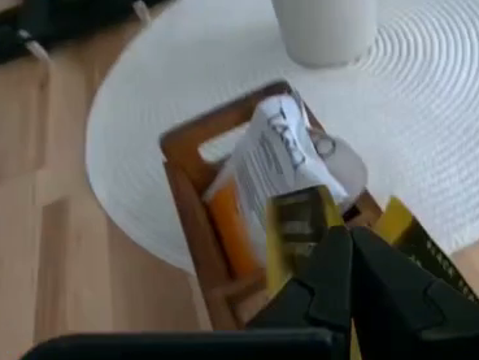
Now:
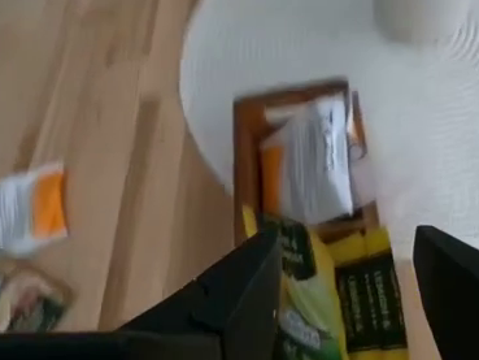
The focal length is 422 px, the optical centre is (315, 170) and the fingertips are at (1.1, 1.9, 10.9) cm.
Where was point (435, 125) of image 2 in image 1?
[391, 127]
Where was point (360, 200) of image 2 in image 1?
[350, 189]
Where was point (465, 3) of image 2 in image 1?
[373, 9]
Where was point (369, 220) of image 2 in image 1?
[370, 214]
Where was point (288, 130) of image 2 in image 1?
[235, 157]
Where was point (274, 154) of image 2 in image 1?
[225, 194]
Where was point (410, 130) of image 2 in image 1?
[367, 141]
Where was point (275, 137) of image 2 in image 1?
[221, 175]
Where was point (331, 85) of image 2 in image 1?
[271, 87]
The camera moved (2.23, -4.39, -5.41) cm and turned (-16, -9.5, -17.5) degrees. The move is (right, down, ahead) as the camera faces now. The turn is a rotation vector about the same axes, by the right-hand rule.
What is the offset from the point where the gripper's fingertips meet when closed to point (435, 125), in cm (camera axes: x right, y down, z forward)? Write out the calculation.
Match in image 1: (391, 127)
Lens distortion: small
Corrected for the turn = (391, 127) rotated by (16, 9.5, 17.5) degrees = (503, 38)
Disparity in y = 38 − 125 = -87 px
Pixels from centre = 38 − 170 = -132 px
Depth = (focal length × move down − pixels from centre × move ahead) ÷ disparity = (422 × (-4.39) − (-132) × (-5.41)) ÷ (-87) = (-1852.58 − 714.12) ÷ (-87) = -2566.7 ÷ (-87) = 29.5 cm
Right of the camera = (x − centre x) × depth ÷ focal length = (435 − 315) × 29.5 ÷ 422 = 8.4 cm
Down from the camera = (y − centre y) × depth ÷ focal length = (125 − 170) × 29.5 ÷ 422 = -3.1 cm
From the fingertips = (right, down, depth) − fingertips = (8.4, -3.1, 29.5) − (1.1, 1.9, 10.9) = (7.3, -5.0, 18.6) cm
Between the fingers? no
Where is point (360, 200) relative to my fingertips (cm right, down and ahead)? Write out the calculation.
Match in image 1: (350, 189)
Lens distortion: small
Corrected for the turn = (350, 189) rotated by (16, 9.5, 17.5) degrees = (434, 91)
Disparity in y = 91 − 200 = -109 px
Pixels from centre = 91 − 170 = -79 px
Depth = (focal length × move down − pixels from centre × move ahead) ÷ disparity = (422 × (-4.39) − (-79) × (-5.41)) ÷ (-109) = (-1852.58 − 427.39) ÷ (-109) = -2279.97 ÷ (-109) = 20.9 cm
Right of the camera = (x − centre x) × depth ÷ focal length = (360 − 315) × 20.9 ÷ 422 = 2.2 cm
Down from the camera = (y − centre y) × depth ÷ focal length = (200 − 170) × 20.9 ÷ 422 = 1.5 cm
From the fingertips = (right, down, depth) − fingertips = (2.2, 1.5, 20.9) − (1.1, 1.9, 10.9) = (1.1, -0.4, 10.0) cm
Between the fingers? no
